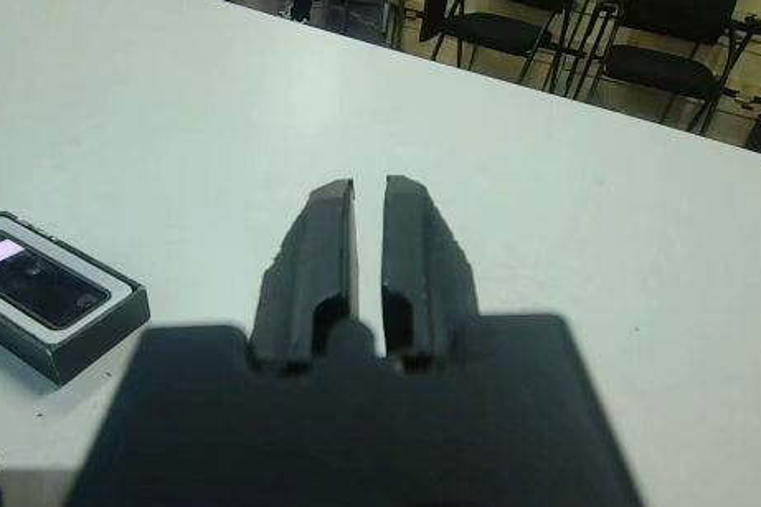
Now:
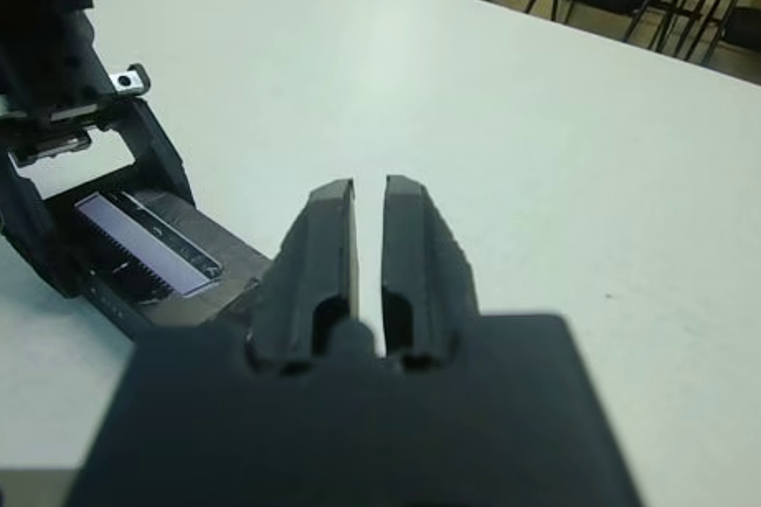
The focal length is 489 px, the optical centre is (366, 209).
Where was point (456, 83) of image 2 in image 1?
[356, 120]
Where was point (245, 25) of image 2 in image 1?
[153, 72]
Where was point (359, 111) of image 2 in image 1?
[264, 148]
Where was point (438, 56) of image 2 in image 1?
[339, 97]
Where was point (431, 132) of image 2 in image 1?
[332, 164]
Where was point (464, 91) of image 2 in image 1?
[363, 127]
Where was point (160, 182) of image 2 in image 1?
moved
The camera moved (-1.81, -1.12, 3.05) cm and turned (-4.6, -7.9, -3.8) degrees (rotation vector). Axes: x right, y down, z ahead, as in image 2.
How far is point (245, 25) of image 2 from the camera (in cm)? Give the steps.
Match in image 1: (153, 72)
Lens distortion: small
Corrected for the turn = (153, 72) rotated by (4.6, 7.9, 3.8) degrees = (235, 25)
Parallax in x = 235 - 245 = -10 px
Pixels from centre = 235 - 366 = -131 px
Depth = (focal length × move right - pixels from centre × move ahead) / parallax = (489 × (-1.81) - (-131) × 3.05) / (-10) = (-885.09 - (-399.55)) / (-10) = -485.54 / (-10) = 48.6 cm
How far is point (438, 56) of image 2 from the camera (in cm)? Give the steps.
Match in image 1: (339, 97)
Lens distortion: small
Corrected for the turn = (339, 97) rotated by (4.6, 7.9, 3.8) degrees = (416, 55)
Parallax in x = 416 - 438 = -22 px
Pixels from centre = 416 - 366 = 50 px
Depth = (focal length × move right - pixels from centre × move ahead) / parallax = (489 × (-1.81) - 50 × 3.05) / (-22) = (-885.09 - 152.5) / (-22) = -1037.59 / (-22) = 47.2 cm
